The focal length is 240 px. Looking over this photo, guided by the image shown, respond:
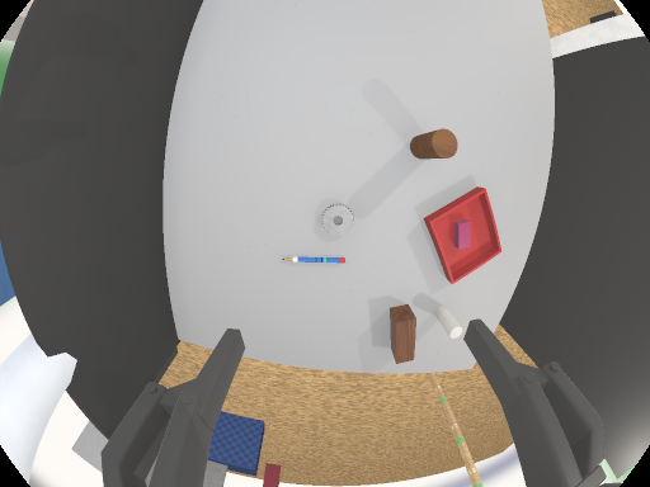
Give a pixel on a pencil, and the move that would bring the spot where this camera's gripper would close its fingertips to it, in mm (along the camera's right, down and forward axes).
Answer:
(316, 259), offset (-27, -15, 279)

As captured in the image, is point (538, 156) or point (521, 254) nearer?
point (538, 156)

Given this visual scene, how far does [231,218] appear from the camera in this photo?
356 millimetres

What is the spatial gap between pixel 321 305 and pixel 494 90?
1.642ft

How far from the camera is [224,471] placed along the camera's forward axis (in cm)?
113.0

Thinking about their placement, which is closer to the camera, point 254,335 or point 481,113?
point 481,113

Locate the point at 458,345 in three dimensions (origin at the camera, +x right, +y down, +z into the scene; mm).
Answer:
(305, 233, 449)

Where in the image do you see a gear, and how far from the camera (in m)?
(340,226), 0.350 m

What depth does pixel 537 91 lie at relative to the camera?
27.1cm

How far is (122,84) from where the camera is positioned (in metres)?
0.171

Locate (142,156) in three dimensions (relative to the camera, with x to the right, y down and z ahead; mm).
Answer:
(-269, -129, 263)

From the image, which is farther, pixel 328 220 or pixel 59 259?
pixel 328 220

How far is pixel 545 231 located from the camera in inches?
22.16

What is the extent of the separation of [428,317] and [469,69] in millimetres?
466

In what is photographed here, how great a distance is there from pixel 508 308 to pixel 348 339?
705 millimetres

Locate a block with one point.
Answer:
(462, 233)

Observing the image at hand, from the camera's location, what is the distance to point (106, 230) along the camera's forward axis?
8.49 inches

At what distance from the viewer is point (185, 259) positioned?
0.378 meters

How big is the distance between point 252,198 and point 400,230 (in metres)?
0.236

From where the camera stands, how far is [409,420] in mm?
1703

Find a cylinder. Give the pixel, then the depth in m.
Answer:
[434,145], 0.249 m
